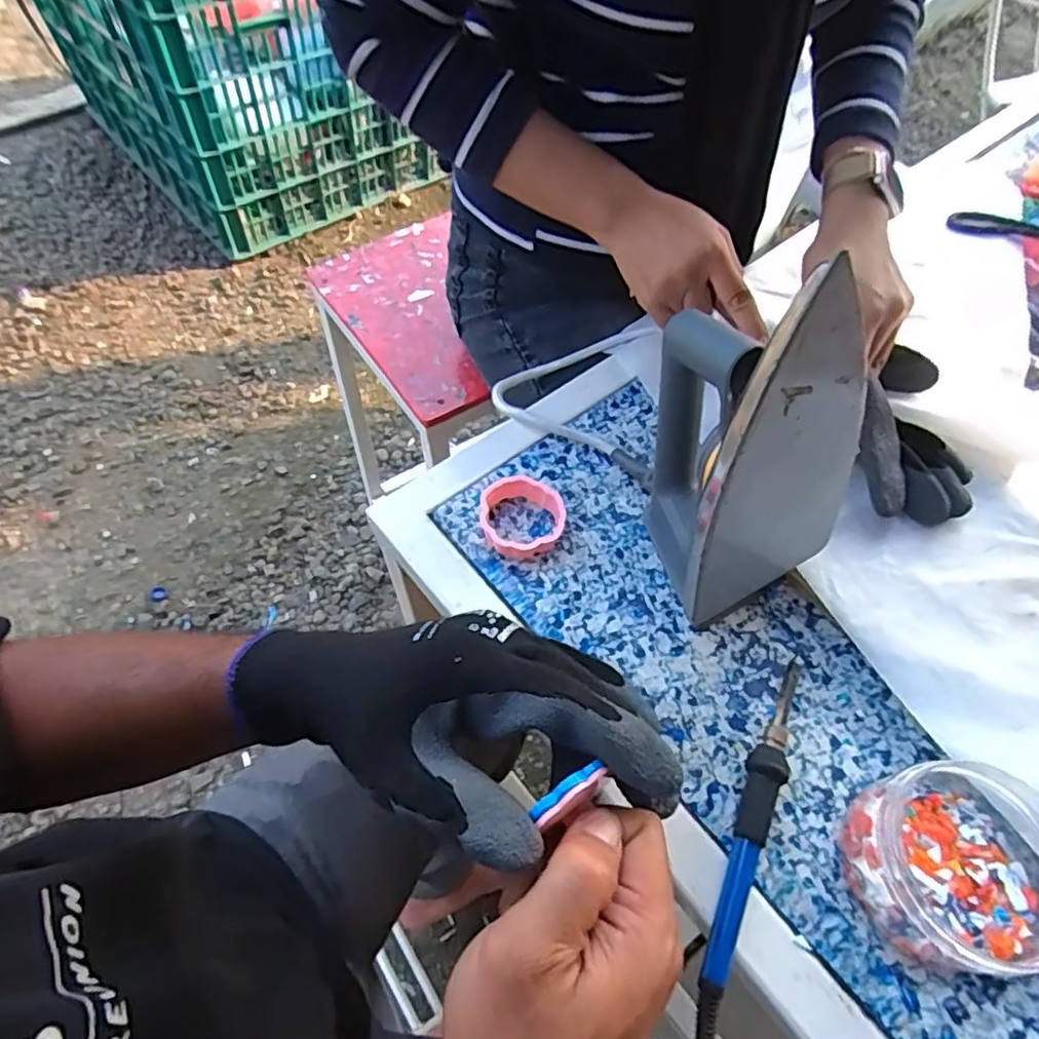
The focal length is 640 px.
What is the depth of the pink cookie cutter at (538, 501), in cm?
43.5
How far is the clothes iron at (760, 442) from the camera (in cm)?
35.4
